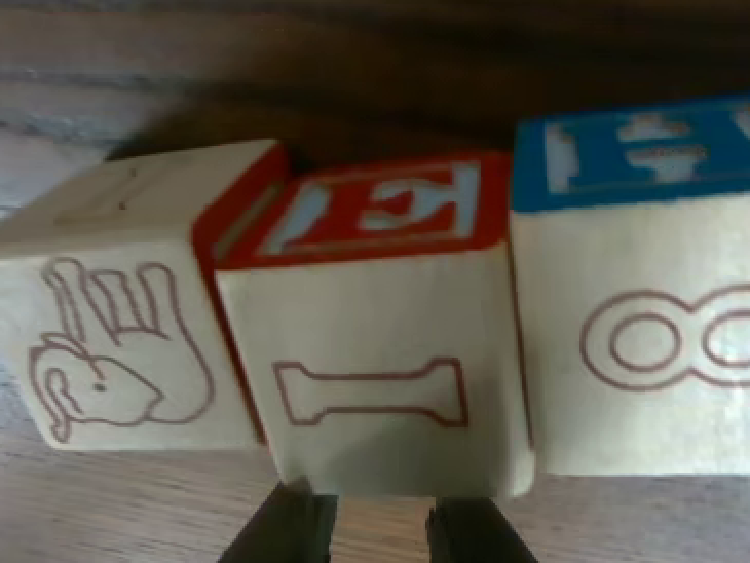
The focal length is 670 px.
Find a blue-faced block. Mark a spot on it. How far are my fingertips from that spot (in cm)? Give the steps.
Where the fingertips would meet: at (374, 493), depth ~ 9.5 cm
Blue-faced block: at (699, 218), depth ~ 5.5 cm
Ahead = object depth - fingertip depth = 5.5 - 9.5 = -4.0 cm
Right of the fingertips ~ 2.7 cm
Down from the fingertips ~ -3.7 cm
Total distance = sqrt(ahead**2 + right**2 + down**2) = sqrt((-4.0)**2 + 2.7**2 + (-3.7)**2) = 6.1 cm
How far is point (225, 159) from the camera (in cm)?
8.7
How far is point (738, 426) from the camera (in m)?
0.064
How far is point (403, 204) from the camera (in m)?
0.073
